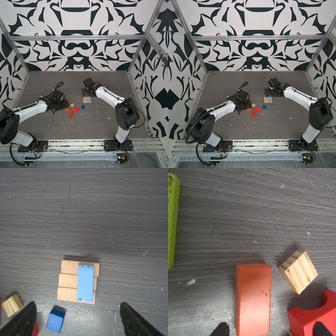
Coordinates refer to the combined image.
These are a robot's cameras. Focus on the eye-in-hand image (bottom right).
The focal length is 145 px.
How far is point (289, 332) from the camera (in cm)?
16.2
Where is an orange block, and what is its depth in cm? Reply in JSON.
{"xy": [252, 302], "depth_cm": 12.3}
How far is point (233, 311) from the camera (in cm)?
13.4
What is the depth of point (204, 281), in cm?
12.1
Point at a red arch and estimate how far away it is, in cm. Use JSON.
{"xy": [332, 315], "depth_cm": 14.4}
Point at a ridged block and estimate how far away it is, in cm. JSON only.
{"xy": [297, 271], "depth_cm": 14.1}
